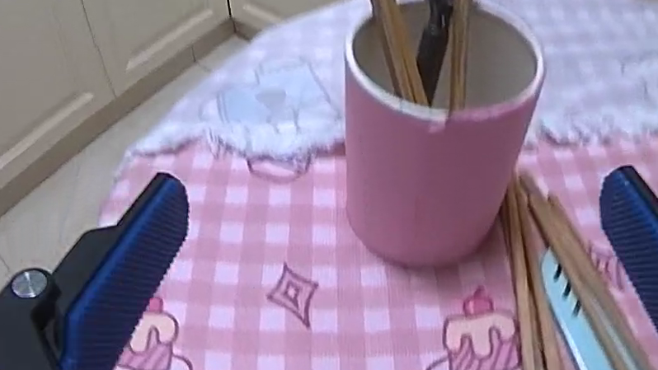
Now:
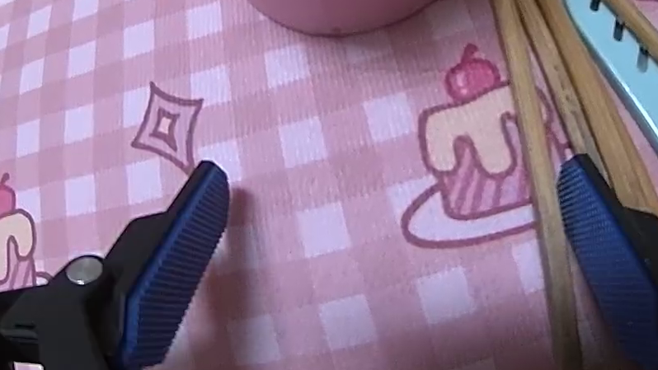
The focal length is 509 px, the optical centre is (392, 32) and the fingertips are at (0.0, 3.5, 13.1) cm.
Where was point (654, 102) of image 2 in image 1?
[576, 333]
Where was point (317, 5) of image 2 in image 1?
[400, 248]
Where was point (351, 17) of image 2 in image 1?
[417, 259]
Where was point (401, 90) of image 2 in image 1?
[437, 304]
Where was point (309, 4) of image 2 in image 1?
[396, 247]
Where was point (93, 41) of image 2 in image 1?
[242, 223]
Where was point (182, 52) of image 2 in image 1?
[308, 250]
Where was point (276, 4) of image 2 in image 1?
[375, 241]
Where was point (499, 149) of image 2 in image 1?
[485, 344]
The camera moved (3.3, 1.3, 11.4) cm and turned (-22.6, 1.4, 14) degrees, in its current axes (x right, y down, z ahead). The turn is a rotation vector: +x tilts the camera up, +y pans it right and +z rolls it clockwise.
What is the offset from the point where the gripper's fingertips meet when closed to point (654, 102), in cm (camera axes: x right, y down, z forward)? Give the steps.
Match in image 1: (576, 333)
Lens distortion: too large to triangulate
Estimated depth: about 12.3 cm
Right of the camera: about 7.0 cm
Down from the camera: about 1.9 cm
Offset = (right, down, depth) - fingertips = (7.0, 1.9, 12.3) - (0.0, 3.5, 13.1) = (7.0, -1.6, -0.8) cm
Between the fingers? no
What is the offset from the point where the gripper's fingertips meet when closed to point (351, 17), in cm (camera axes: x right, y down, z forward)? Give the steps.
Match in image 1: (417, 259)
Lens distortion: too large to triangulate
Estimated depth: about 14.1 cm
Right of the camera = (x - centre x) * depth / focal length = (351 - 392) * 14.1 / 509 = -1.1 cm
Down from the camera = (y - centre y) * depth / focal length = (17 - 32) * 14.1 / 509 = -0.4 cm
Offset = (right, down, depth) - fingertips = (-1.1, -0.4, 14.1) - (0.0, 3.5, 13.1) = (-1.1, -3.9, 1.0) cm
Between the fingers? no
